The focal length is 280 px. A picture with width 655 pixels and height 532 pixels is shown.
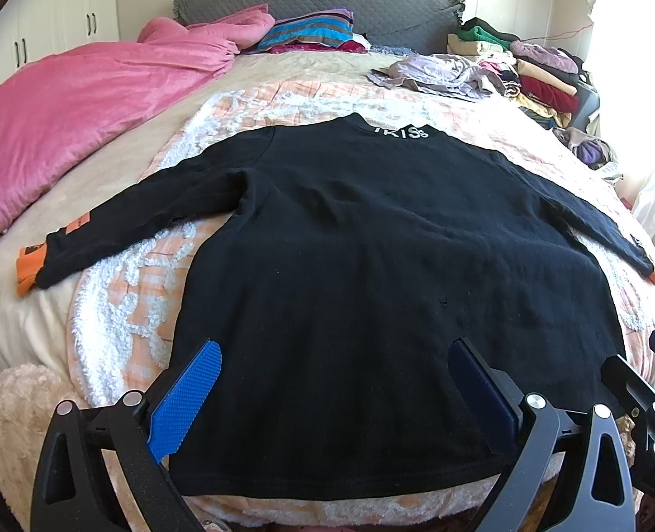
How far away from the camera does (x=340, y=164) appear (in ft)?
1.014

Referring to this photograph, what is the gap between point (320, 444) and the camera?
0.468ft

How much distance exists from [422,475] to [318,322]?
0.126 m

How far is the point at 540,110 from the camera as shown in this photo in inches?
46.52

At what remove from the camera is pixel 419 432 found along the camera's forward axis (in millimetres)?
144

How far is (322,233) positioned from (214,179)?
5.36 inches

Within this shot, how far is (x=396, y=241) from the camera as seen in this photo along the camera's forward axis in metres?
0.216

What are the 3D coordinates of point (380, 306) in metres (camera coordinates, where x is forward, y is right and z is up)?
(0.184, 0.035, -0.027)

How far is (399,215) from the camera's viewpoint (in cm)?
24.6

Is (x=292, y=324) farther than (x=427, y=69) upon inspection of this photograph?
No

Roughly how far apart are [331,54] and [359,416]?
1.649 metres

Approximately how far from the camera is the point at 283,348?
169 mm

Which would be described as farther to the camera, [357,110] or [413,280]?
[357,110]

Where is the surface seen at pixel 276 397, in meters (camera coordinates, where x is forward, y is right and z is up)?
(0.154, -0.031, -0.080)

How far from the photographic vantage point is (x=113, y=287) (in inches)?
7.53

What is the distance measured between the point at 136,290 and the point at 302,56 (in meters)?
1.401

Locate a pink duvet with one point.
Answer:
(62, 113)

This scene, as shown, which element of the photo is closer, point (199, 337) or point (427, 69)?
point (199, 337)
